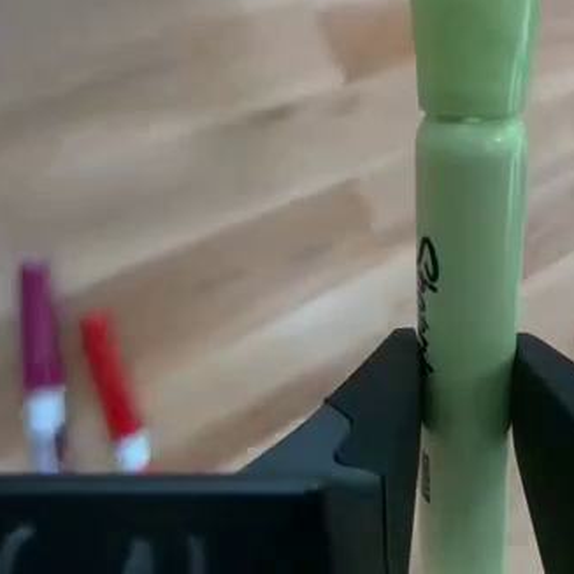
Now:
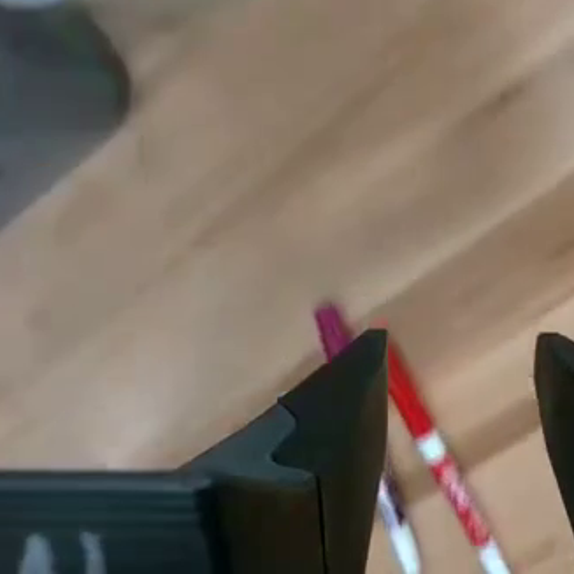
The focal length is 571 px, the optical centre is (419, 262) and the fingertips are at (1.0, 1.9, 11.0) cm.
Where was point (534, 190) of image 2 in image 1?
[281, 199]
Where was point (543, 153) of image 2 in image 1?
[296, 169]
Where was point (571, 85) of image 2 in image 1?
[323, 124]
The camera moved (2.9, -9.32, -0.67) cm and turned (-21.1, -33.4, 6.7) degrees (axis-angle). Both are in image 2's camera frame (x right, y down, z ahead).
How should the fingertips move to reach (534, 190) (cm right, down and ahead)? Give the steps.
Same point in image 1: (281, 199)
Lens distortion: small
Without the rotation = (281, 199) rotated by (21.1, 33.4, -6.7) degrees = (610, -47)
Shift in y = -47 − 190 = -237 px
Pixels from centre = -47 − 262 = -309 px
Depth = (focal length × move down − pixels from centre × move ahead) / shift = (571 × (-9.32) − (-309) × (-0.67)) / (-237) = (-5321.72 − 207.03) / (-237) = -5528.75 / (-237) = 23.3 cm
Right of the camera = (x − centre x) × depth / focal length = (534 − 419) × 23.3 / 571 = 4.7 cm
Down from the camera = (y − centre y) × depth / focal length = (190 − 262) × 23.3 / 571 = -2.9 cm
Offset = (right, down, depth) − fingertips = (4.7, -2.9, 23.3) − (1.0, 1.9, 11.0) = (3.7, -4.8, 12.3) cm
Between the fingers? no
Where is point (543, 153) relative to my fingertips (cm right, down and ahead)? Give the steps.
Same point in image 1: (296, 169)
Lens distortion: small
Without the rotation = (296, 169) rotated by (21.1, 33.4, -6.7) degrees = (624, -92)
Shift in y = -92 − 153 = -245 px
Pixels from centre = -92 − 262 = -354 px
Depth = (focal length × move down − pixels from centre × move ahead) / shift = (571 × (-9.32) − (-354) × (-0.67)) / (-245) = (-5321.72 − 237.18) / (-245) = -5558.9 / (-245) = 22.7 cm
Right of the camera = (x − centre x) × depth / focal length = (543 − 419) × 22.7 / 571 = 4.9 cm
Down from the camera = (y − centre y) × depth / focal length = (153 − 262) × 22.7 / 571 = -4.3 cm
Offset = (right, down, depth) − fingertips = (4.9, -4.3, 22.7) − (1.0, 1.9, 11.0) = (3.9, -6.2, 11.7) cm
Between the fingers? no
